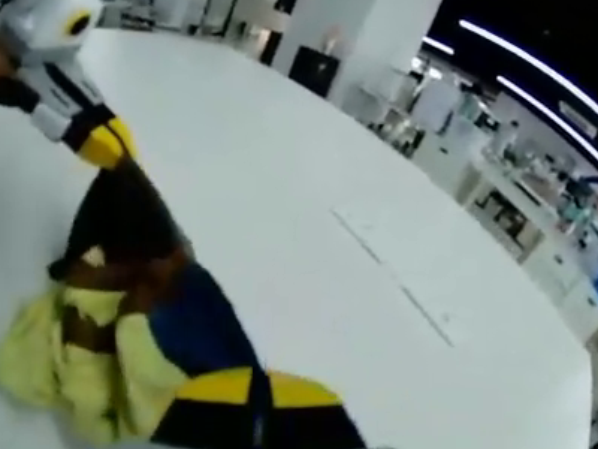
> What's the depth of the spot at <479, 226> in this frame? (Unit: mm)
approximately 835 millimetres
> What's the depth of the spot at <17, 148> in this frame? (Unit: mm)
approximately 316 millimetres
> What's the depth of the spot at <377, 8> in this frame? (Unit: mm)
approximately 2365 millimetres
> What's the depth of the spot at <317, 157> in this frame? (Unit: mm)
approximately 672 millimetres
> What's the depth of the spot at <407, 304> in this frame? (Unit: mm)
approximately 418 millimetres
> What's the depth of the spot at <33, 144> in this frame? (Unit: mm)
approximately 338 millimetres
